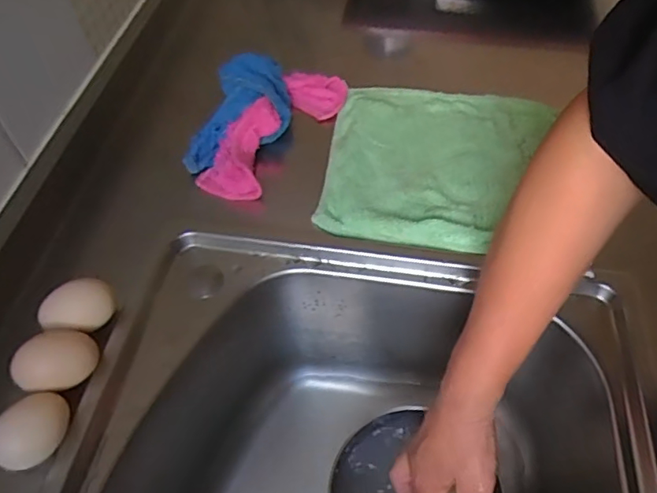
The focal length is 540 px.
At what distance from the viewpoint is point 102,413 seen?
395 mm

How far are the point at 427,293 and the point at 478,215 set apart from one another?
88mm

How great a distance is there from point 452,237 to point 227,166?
0.717ft

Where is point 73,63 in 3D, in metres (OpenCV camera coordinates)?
(-0.236, -0.170, 0.507)

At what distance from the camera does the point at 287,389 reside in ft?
1.893

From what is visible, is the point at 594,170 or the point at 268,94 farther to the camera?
the point at 268,94

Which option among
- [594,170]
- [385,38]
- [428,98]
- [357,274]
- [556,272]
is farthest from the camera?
[385,38]

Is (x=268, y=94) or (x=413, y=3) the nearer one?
(x=268, y=94)

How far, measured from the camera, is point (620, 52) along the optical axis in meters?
0.271

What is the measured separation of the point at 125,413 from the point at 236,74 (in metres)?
0.331

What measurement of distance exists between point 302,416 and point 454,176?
290 millimetres

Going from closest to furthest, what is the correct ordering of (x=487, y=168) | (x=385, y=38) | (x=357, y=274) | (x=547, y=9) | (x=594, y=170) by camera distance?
(x=594, y=170), (x=357, y=274), (x=487, y=168), (x=547, y=9), (x=385, y=38)

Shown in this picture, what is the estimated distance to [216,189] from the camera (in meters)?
0.508

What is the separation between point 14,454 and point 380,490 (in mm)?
290

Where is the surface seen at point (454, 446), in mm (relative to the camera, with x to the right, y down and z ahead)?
(95, 149, 403)

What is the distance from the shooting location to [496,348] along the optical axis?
378 mm

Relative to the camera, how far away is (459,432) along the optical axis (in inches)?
15.74

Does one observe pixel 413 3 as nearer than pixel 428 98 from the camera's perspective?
No

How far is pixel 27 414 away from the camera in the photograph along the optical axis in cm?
36.1

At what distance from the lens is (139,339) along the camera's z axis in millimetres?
431

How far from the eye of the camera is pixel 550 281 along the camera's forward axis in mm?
351

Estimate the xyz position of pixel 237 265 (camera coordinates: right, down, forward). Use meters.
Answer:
(-0.079, 0.016, 0.473)
